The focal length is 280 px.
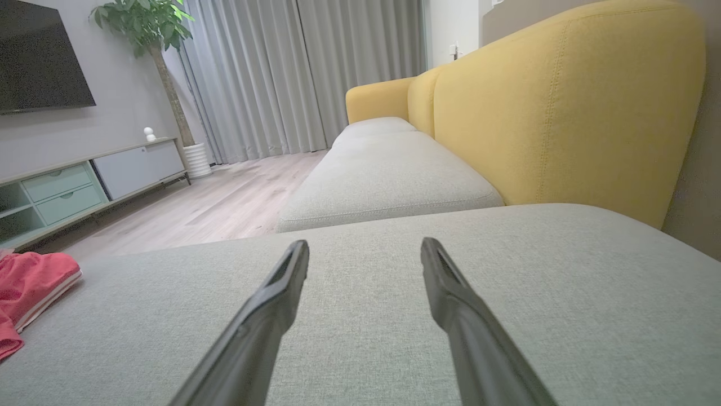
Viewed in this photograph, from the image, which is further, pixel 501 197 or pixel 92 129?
pixel 92 129

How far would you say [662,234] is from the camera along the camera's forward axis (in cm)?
35.2

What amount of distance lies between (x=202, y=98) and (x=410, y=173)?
386.1cm

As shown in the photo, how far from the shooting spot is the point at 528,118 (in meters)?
0.55

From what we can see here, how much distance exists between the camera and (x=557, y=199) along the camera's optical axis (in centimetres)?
55.7

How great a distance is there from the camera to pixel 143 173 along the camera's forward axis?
2.31m

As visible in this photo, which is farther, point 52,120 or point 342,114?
point 342,114

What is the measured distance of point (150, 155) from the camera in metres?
2.39

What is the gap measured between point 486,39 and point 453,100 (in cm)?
74.2

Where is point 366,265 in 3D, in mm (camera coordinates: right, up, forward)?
(7, -48, 335)

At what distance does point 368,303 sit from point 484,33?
71.35 inches

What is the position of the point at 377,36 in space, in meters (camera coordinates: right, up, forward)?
(0.198, 2.183, 3.169)

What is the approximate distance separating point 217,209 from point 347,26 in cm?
262.2

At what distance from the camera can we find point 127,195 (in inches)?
84.01

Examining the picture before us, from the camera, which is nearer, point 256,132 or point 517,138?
point 517,138

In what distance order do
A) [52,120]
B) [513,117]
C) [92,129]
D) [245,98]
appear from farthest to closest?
[245,98]
[92,129]
[52,120]
[513,117]

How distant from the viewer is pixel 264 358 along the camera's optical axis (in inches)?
2.66

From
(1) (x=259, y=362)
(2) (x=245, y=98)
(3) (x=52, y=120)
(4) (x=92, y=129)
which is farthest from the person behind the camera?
(2) (x=245, y=98)

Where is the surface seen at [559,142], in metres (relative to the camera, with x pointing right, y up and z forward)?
(0.375, 0.156, 0.514)

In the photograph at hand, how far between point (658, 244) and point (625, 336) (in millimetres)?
197

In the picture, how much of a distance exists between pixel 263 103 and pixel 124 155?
1843mm

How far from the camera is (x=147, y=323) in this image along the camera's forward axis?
0.29 m

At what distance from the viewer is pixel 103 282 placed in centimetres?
40.5
